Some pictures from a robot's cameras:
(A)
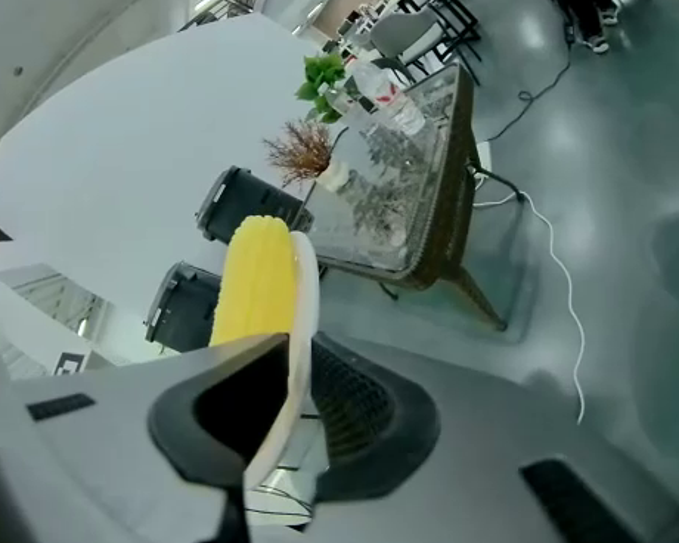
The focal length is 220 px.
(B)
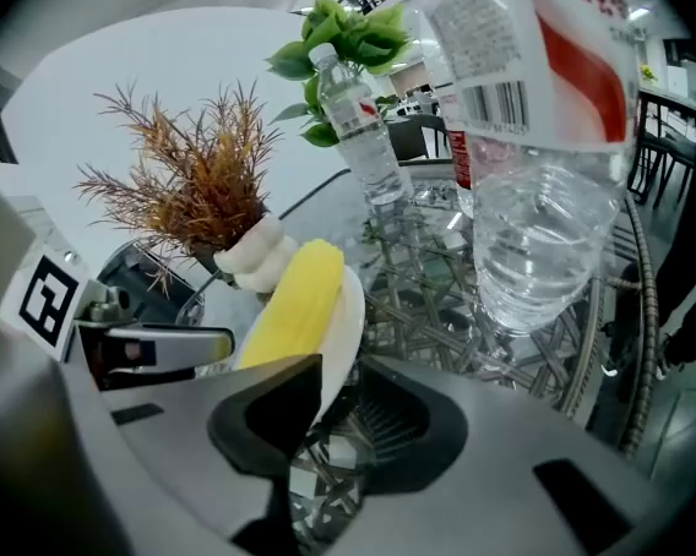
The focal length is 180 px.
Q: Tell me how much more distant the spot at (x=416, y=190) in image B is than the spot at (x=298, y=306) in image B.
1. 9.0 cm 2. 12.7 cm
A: 2
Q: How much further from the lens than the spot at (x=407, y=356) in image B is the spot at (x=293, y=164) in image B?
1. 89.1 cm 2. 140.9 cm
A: 2
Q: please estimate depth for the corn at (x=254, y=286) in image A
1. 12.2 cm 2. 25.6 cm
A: 1
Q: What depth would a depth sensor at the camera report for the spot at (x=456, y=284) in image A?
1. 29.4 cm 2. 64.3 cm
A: 2
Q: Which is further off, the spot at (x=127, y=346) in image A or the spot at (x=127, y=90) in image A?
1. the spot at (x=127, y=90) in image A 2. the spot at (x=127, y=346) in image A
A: 2
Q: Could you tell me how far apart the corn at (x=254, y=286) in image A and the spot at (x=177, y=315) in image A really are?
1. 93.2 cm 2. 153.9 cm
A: 2
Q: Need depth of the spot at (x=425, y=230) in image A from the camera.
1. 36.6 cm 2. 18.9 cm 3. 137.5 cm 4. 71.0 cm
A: 1
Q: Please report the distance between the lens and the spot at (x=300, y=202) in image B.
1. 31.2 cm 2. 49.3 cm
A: 2
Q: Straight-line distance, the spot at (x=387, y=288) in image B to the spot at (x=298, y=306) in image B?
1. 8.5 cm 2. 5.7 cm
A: 1
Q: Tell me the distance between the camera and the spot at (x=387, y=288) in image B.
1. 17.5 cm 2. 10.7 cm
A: 1
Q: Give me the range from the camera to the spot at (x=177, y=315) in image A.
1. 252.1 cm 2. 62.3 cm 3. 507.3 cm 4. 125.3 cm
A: 4
